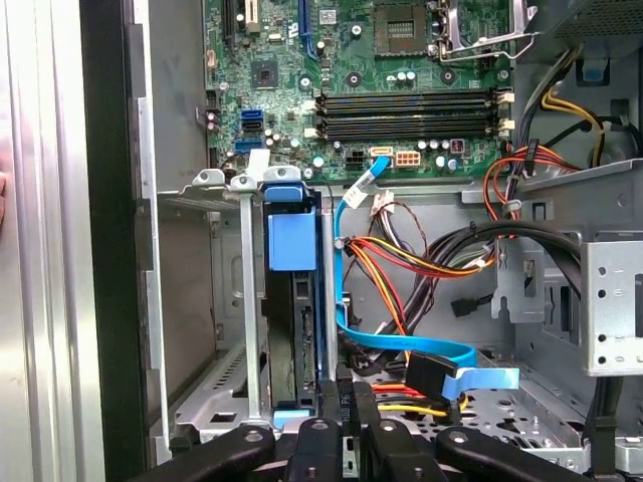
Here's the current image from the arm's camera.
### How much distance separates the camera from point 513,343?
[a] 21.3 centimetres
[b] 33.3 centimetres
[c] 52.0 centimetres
[b] 33.3 centimetres

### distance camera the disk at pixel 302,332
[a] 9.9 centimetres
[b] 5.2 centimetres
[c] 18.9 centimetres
[c] 18.9 centimetres

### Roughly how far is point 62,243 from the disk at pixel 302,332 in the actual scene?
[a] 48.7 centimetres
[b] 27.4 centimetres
[b] 27.4 centimetres

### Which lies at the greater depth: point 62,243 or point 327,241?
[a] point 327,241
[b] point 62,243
[b] point 62,243

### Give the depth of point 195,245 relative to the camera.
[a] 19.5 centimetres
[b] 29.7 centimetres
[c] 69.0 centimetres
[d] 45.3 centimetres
[b] 29.7 centimetres

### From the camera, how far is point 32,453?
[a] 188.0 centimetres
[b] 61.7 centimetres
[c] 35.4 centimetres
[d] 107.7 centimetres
[c] 35.4 centimetres

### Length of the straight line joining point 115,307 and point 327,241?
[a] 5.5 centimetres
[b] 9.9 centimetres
[b] 9.9 centimetres

